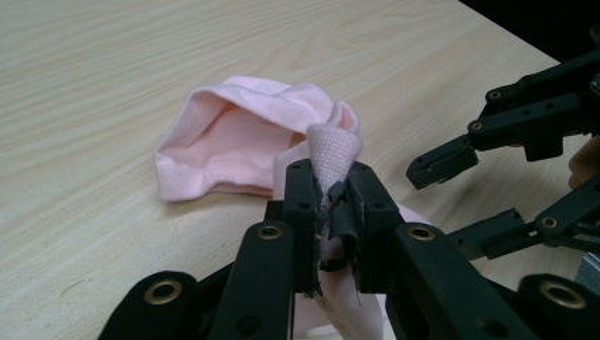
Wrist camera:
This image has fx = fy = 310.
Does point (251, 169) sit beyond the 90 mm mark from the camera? Yes.
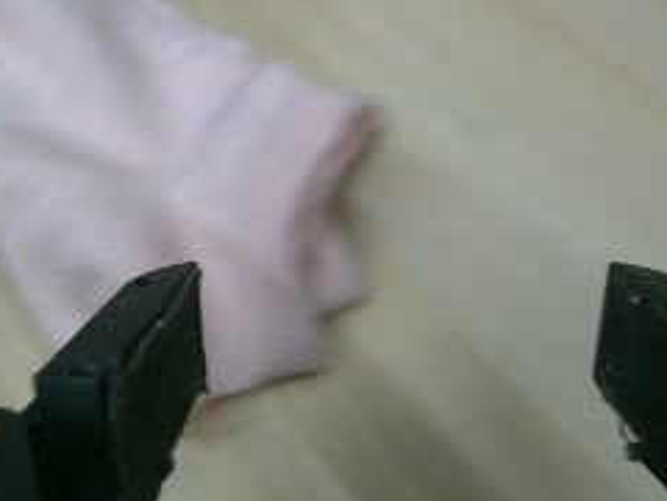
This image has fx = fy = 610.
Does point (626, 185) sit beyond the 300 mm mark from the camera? No.
